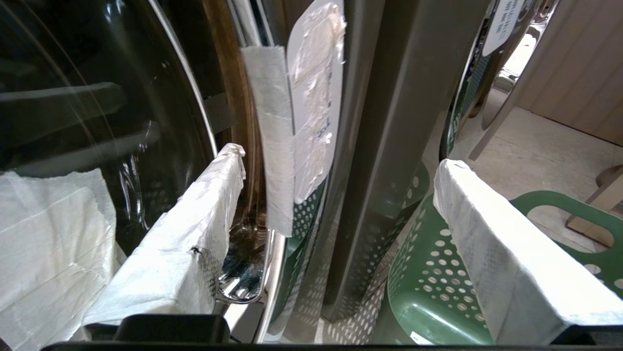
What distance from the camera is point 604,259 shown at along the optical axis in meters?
0.430

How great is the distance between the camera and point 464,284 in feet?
1.845

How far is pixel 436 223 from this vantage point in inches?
20.55
